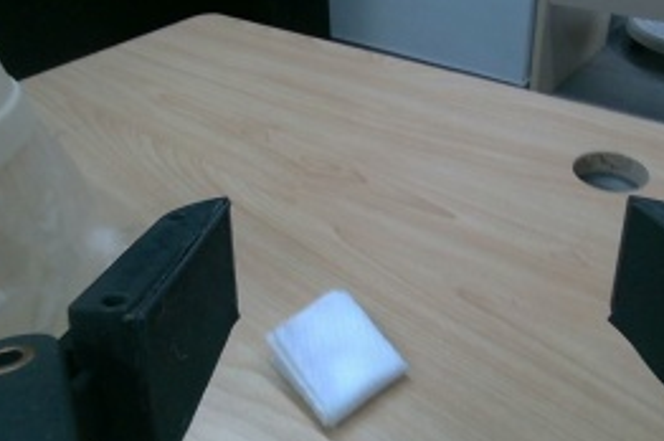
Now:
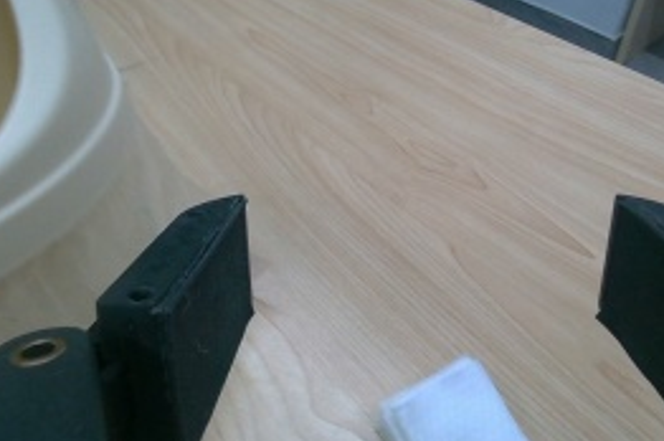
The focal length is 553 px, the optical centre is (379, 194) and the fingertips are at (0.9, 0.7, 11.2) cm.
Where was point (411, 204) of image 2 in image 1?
[302, 201]
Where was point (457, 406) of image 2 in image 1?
[329, 325]
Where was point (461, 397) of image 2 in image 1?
[332, 318]
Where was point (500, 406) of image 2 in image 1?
[366, 322]
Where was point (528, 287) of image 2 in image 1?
[399, 246]
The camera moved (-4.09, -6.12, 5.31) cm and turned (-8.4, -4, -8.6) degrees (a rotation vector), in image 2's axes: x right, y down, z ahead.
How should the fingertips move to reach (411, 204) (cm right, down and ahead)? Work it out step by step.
Match in image 1: (302, 201)
Lens distortion: small
Without the rotation = (302, 201) rotated by (8.4, 4, 8.6) degrees = (346, 111)
Disparity in y = 111 - 204 = -93 px
Pixels from centre = 111 - 194 = -83 px
Depth = (focal length × move down - pixels from centre × move ahead) / disparity = (553 × (-6.12) - (-83) × 5.31) / (-93) = (-3384.36 - (-440.73)) / (-93) = -2943.63 / (-93) = 31.7 cm
Right of the camera = (x - centre x) × depth / focal length = (411 - 379) × 31.7 / 553 = 1.8 cm
Down from the camera = (y - centre y) × depth / focal length = (204 - 194) × 31.7 / 553 = 0.6 cm
Offset = (right, down, depth) - fingertips = (1.8, 0.6, 31.7) - (0.9, 0.7, 11.2) = (0.9, -0.1, 20.5) cm
Between the fingers? no
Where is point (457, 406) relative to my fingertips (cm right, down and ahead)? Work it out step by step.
Match in image 1: (329, 325)
Lens distortion: small
Without the rotation = (329, 325) rotated by (8.4, 4, 8.6) degrees = (356, 236)
Disparity in y = 236 - 406 = -170 px
Pixels from centre = 236 - 194 = 42 px
Depth = (focal length × move down - pixels from centre × move ahead) / disparity = (553 × (-6.12) - 42 × 5.31) / (-170) = (-3384.36 - 223.02) / (-170) = -3607.38 / (-170) = 21.2 cm
Right of the camera = (x - centre x) × depth / focal length = (457 - 379) × 21.2 / 553 = 3.0 cm
Down from the camera = (y - centre y) × depth / focal length = (406 - 194) × 21.2 / 553 = 8.1 cm
Offset = (right, down, depth) - fingertips = (3.0, 8.1, 21.2) - (0.9, 0.7, 11.2) = (2.1, 7.4, 10.0) cm
Between the fingers? no
